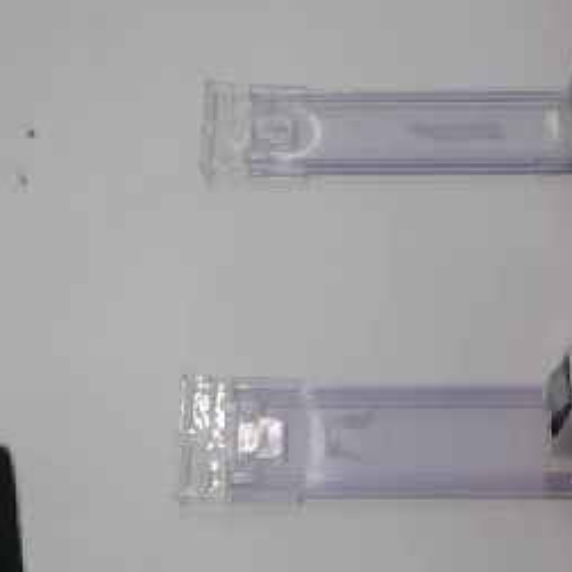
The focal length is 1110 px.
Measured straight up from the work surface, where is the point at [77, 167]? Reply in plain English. Measured up from the work surface, the point at [77, 167] is at 0.0 in.
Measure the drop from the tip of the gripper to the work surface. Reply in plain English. The fingertips are 7.7 in off the work surface.
